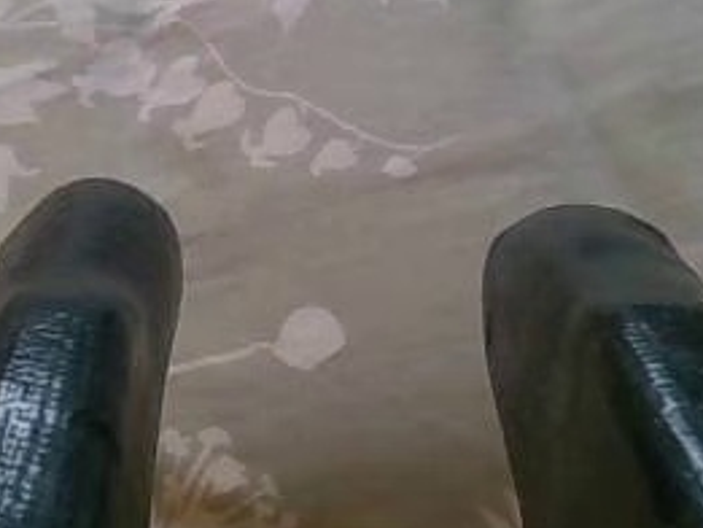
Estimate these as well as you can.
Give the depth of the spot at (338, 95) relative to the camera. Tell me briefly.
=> Somewhere near 38.0 cm.
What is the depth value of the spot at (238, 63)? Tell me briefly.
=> About 39.1 cm.
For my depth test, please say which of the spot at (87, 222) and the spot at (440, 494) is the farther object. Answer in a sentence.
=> The spot at (440, 494) is further away.
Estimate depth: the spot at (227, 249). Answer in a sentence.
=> It's roughly 35.8 cm from the lens.
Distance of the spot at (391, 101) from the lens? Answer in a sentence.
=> The camera is 37.7 cm from the spot at (391, 101).
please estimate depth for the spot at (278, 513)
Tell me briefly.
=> Somewhere near 33.4 cm.
